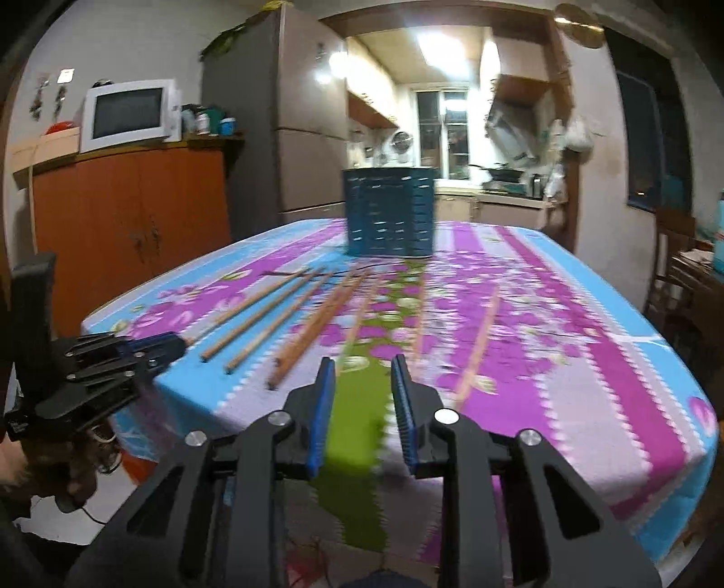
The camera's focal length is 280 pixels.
How far apart, point to point, are the surface at (531, 198) and the surface at (451, 354)? [centimeters] Leave out the unit.
203.8
Between the surface at (451, 354) and the surface at (537, 145), which is nearer the lens?
surface at (451, 354)
between the surface at (215, 181) and the surface at (305, 498) which is further from camera
surface at (215, 181)
how much deeper in the frame is the surface at (240, 349) than the surface at (575, 452)
[centimeters] Leave out the unit.
11.3
please estimate depth for the surface at (531, 198)
[centimeters] Leave out the unit.
166.8
